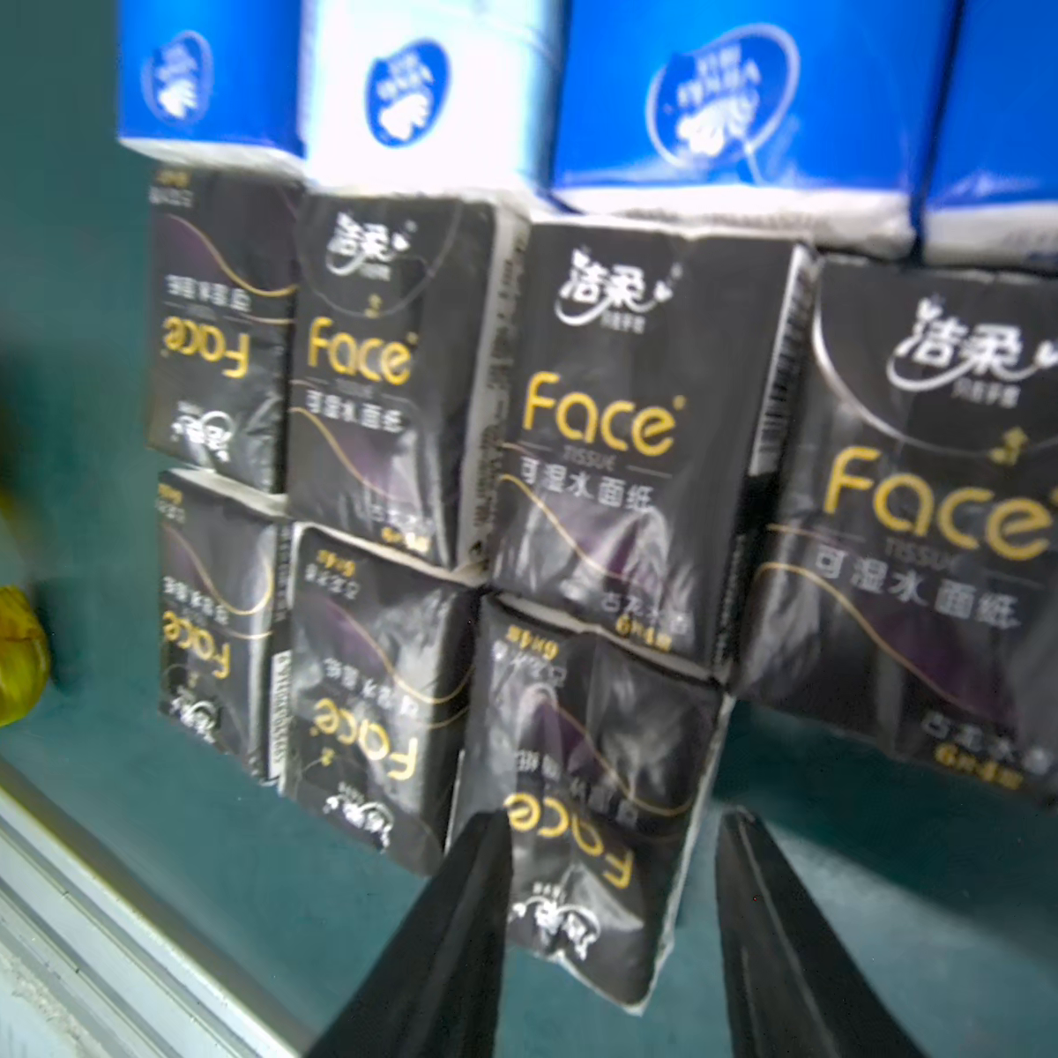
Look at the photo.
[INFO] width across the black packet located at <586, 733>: 45 mm
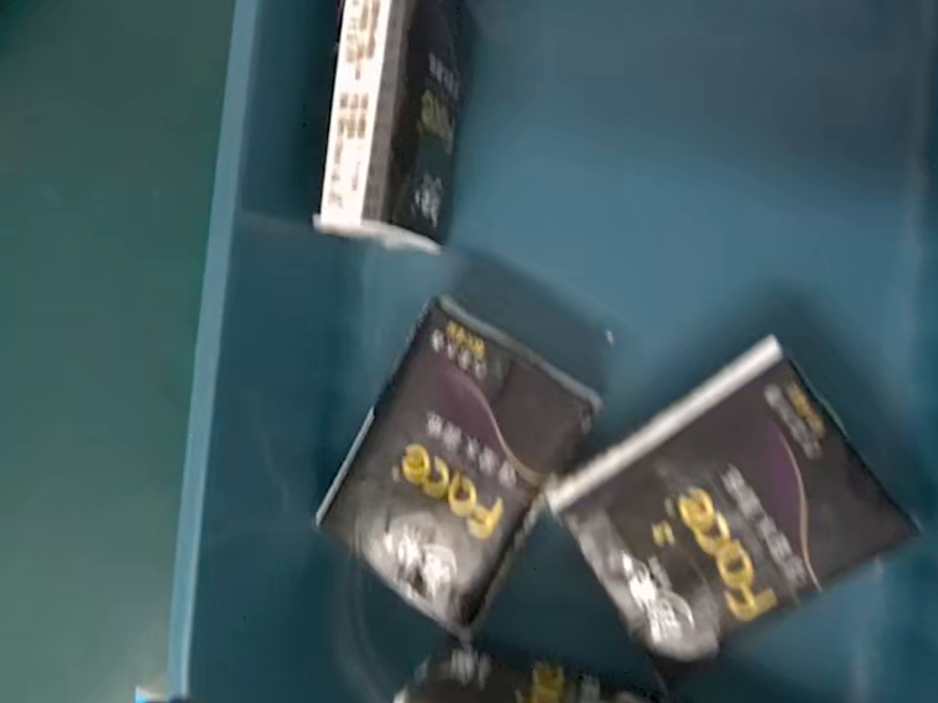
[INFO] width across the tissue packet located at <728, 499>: 61 mm
